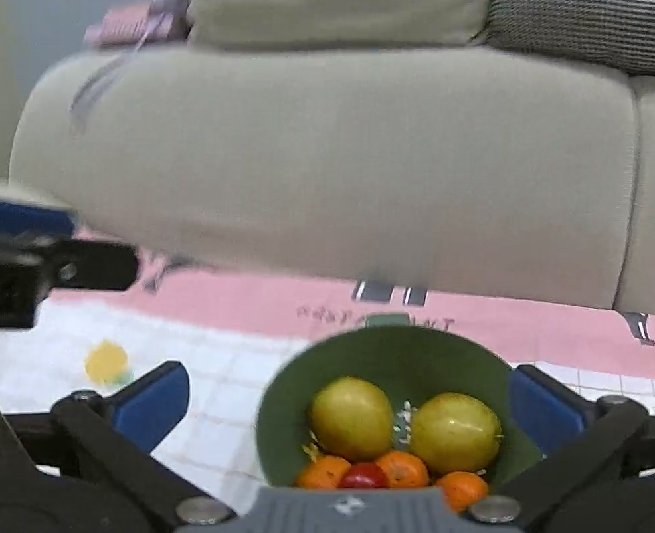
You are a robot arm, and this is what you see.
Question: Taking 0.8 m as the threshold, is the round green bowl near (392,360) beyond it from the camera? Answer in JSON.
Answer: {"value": false}

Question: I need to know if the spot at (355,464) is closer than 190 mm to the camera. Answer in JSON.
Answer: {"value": false}

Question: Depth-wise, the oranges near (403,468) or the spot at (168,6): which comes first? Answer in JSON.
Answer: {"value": "oranges near (403,468)"}

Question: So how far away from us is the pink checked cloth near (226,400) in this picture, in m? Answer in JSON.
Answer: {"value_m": 0.442}

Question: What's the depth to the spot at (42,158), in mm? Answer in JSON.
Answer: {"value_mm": 727}

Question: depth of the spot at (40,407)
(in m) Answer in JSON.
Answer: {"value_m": 0.421}

